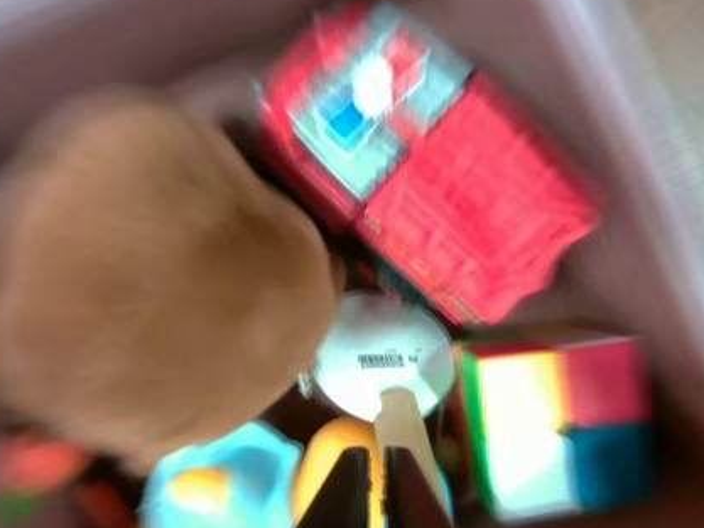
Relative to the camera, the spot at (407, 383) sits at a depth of 7 inches.
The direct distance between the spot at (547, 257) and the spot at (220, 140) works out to 3 inches.
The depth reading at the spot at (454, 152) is 5 inches.
